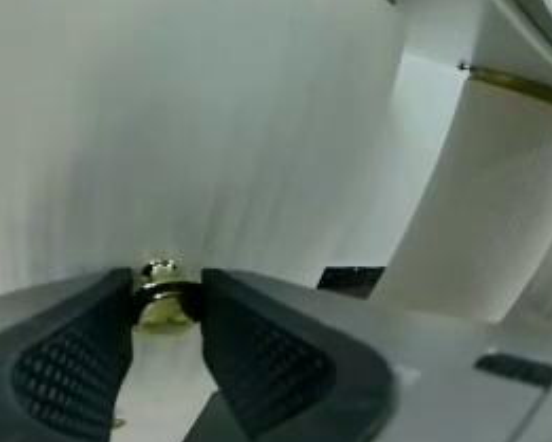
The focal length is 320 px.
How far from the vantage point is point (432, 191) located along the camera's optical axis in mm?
686

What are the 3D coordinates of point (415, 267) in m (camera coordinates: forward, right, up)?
(0.732, 0.299, -0.107)

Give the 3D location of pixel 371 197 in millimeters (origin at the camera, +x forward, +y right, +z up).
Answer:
(1015, 288, 62)

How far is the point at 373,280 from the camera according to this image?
1254 mm

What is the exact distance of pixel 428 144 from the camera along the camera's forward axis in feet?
3.18

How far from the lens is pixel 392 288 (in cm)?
79.3

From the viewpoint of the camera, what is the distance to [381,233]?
111.7 centimetres

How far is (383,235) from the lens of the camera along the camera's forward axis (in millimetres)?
1126

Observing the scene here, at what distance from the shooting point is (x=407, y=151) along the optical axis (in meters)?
0.96

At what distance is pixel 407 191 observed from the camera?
1050 millimetres

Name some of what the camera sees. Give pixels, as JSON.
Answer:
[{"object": "brass knob", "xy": [163, 292]}]
